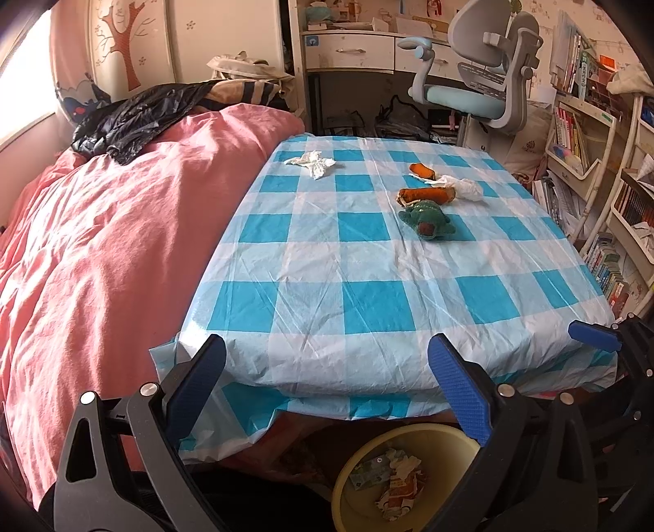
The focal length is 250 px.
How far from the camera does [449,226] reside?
0.250m

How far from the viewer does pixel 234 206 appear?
0.329 m

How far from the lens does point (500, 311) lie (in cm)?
18.6

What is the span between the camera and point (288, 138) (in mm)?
563

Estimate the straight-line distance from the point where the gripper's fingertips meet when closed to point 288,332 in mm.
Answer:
63

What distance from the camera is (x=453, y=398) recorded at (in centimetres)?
8.0

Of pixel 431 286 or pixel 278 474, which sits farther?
pixel 278 474

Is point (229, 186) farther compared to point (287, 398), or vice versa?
point (229, 186)

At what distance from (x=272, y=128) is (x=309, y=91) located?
80.4 cm

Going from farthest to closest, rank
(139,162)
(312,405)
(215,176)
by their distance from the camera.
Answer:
(139,162) > (215,176) > (312,405)

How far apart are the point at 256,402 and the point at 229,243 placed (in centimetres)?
17.0

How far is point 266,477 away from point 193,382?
0.846ft

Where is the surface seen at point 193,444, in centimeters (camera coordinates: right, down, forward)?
(-11.7, 15.8, 15.8)

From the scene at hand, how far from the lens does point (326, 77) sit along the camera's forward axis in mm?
1309

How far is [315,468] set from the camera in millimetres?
333

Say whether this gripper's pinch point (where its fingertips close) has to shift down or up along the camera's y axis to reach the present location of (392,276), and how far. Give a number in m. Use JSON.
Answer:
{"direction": "up", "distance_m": 0.025}

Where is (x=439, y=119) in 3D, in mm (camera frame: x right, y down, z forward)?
(765, -983, 1364)

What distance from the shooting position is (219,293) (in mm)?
215

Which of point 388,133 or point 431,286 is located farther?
point 388,133

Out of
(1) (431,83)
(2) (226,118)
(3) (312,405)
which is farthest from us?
(1) (431,83)

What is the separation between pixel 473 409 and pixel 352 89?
177.6cm

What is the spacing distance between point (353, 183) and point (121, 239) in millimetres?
321

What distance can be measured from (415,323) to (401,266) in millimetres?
66

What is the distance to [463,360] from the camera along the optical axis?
8.4cm

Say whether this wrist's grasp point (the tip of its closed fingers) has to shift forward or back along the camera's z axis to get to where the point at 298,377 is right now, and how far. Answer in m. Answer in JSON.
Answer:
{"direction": "forward", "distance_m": 0.040}

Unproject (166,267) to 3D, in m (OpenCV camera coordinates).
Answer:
(-0.163, 0.002, 0.221)

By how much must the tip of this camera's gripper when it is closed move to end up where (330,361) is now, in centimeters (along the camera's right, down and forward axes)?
(0.4, 3.2, 3.8)
